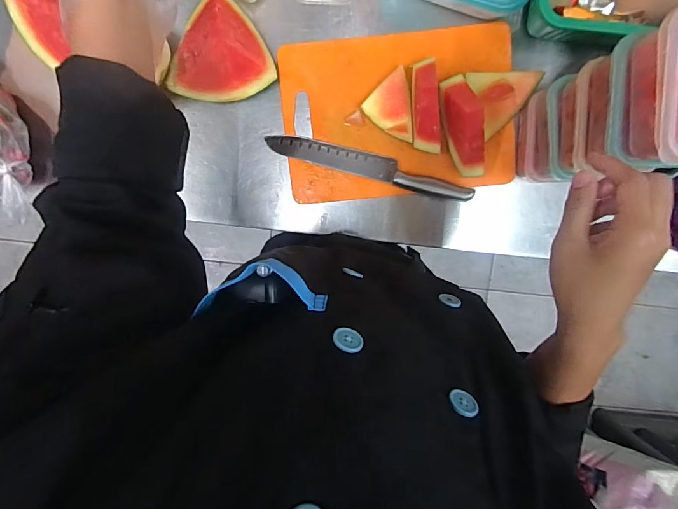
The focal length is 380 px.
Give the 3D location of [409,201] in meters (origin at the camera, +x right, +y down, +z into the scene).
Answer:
(0.095, -0.071, 0.515)

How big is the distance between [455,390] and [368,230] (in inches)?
11.84

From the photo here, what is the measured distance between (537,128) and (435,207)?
0.489 feet

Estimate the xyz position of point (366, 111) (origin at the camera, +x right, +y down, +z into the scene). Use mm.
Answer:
(34, -182, 486)

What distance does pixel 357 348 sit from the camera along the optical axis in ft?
0.76

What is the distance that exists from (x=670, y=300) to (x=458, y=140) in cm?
138.3

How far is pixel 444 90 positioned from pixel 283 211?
0.828 ft

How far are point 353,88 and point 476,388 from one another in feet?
1.27

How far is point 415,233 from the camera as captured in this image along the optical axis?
525mm

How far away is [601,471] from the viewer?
978 millimetres

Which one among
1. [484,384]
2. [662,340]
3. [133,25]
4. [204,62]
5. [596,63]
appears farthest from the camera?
[662,340]

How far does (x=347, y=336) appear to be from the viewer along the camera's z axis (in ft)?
0.77

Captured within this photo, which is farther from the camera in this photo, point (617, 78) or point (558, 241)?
point (617, 78)

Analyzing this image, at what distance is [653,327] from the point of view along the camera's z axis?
1315 millimetres

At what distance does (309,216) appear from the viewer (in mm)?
517

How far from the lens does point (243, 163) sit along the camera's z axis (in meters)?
0.51

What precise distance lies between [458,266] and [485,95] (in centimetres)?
94.6

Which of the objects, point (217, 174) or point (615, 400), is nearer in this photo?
point (217, 174)

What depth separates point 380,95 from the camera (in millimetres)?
479

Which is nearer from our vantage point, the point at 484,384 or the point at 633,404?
the point at 484,384

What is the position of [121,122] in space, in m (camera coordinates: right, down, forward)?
(-0.165, -0.100, 0.291)

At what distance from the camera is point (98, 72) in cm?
28.4

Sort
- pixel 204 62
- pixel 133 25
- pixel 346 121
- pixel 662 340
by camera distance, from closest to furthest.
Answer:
pixel 133 25
pixel 204 62
pixel 346 121
pixel 662 340
